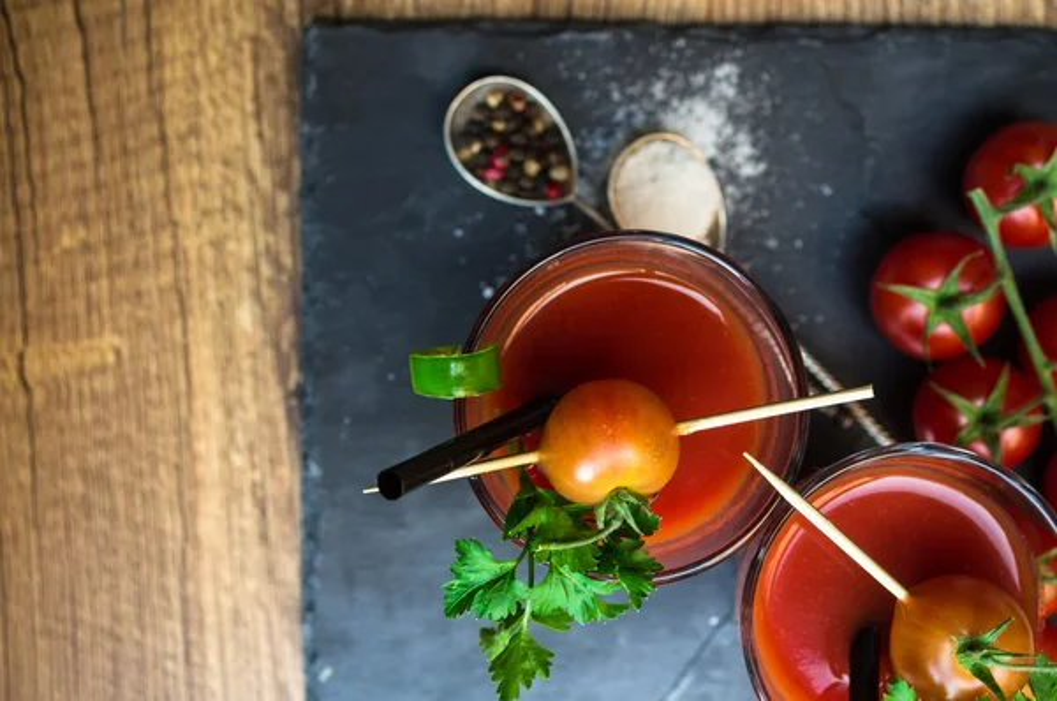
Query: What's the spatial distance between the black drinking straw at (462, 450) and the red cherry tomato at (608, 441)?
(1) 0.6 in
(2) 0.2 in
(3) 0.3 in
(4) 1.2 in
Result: (4)
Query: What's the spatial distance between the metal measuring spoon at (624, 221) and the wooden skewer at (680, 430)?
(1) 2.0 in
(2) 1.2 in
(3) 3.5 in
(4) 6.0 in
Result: (3)
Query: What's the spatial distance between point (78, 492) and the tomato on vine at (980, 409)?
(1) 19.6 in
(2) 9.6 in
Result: (2)
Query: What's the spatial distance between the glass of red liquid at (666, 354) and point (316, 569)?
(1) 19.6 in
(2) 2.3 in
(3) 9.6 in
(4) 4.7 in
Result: (4)
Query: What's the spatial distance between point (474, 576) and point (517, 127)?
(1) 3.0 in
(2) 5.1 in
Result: (2)
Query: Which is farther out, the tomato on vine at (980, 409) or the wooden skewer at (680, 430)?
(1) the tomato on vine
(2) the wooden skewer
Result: (1)
